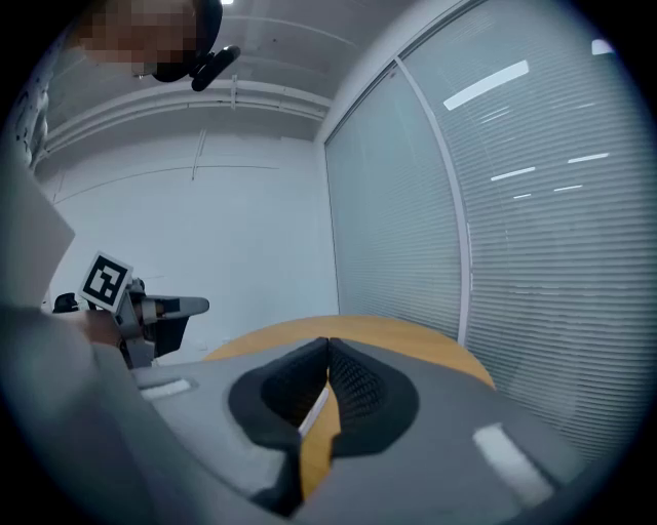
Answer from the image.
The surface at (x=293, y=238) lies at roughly 1.600 m from the camera.
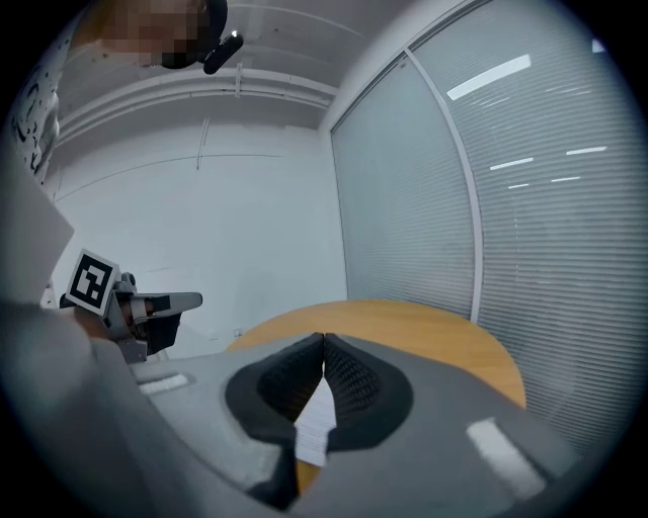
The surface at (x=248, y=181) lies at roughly 1.375 m from the camera.
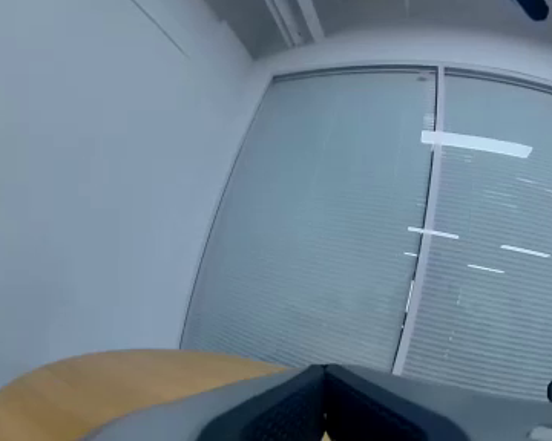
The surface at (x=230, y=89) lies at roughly 1.685 m from the camera.
